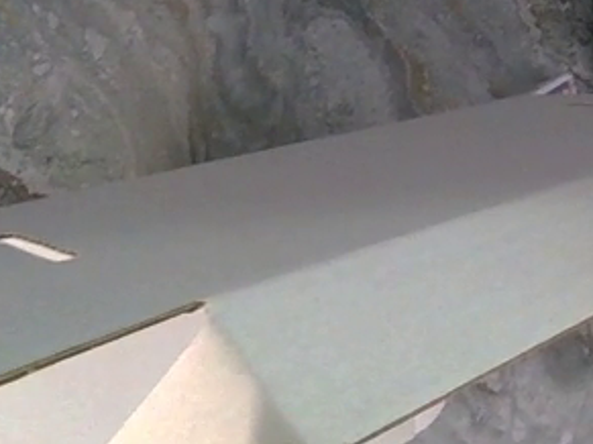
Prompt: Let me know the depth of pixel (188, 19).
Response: 12 inches

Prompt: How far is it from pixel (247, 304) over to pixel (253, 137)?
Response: 9 inches

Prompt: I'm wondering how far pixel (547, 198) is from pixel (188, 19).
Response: 8 inches

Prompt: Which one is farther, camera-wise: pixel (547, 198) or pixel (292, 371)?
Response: Pixel (547, 198)

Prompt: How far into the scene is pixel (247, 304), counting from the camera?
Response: 5 inches

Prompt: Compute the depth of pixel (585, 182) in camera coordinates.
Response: 6 inches

